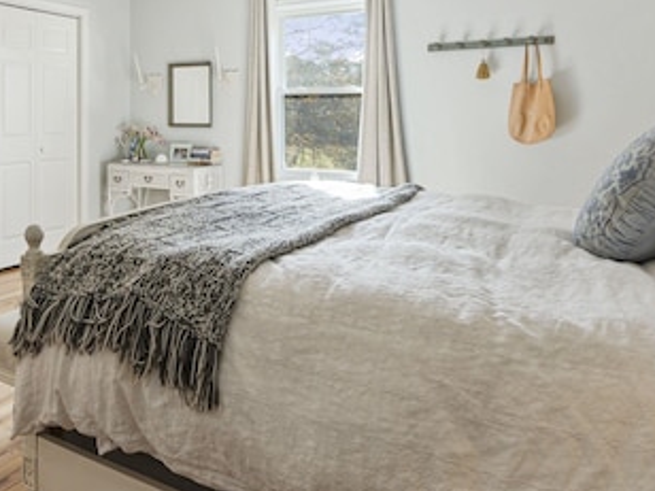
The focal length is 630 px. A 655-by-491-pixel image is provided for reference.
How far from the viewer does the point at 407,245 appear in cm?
177

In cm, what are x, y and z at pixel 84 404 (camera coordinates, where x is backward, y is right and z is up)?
(-149, -59, -39)

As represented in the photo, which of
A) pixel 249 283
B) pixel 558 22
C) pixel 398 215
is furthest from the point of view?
pixel 558 22

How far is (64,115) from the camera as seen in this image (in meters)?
4.82

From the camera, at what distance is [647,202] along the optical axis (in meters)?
1.70

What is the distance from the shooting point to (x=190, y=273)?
1.46 metres

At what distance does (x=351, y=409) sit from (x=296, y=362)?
0.46 feet

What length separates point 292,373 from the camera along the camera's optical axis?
4.25ft

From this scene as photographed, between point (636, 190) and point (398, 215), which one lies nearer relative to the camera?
point (636, 190)

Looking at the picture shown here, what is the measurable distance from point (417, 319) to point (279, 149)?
3.87 m

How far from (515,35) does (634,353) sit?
3450 millimetres

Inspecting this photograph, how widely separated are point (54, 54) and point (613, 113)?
155 inches

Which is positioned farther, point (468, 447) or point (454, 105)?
point (454, 105)

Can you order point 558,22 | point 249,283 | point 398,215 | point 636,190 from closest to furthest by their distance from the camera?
1. point 249,283
2. point 636,190
3. point 398,215
4. point 558,22

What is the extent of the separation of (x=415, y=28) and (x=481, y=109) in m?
0.71

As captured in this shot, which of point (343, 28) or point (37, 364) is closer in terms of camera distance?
point (37, 364)

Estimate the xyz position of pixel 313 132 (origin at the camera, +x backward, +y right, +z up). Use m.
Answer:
(-4.89, -0.12, 0.88)

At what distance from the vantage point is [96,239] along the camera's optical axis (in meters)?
1.69

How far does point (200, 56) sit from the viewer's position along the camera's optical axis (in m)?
5.05

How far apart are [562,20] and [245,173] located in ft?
7.80

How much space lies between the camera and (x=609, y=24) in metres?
3.99

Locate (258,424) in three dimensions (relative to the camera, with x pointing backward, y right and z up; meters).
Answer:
(-1.31, -0.15, -0.36)

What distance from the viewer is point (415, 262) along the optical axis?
1595 millimetres
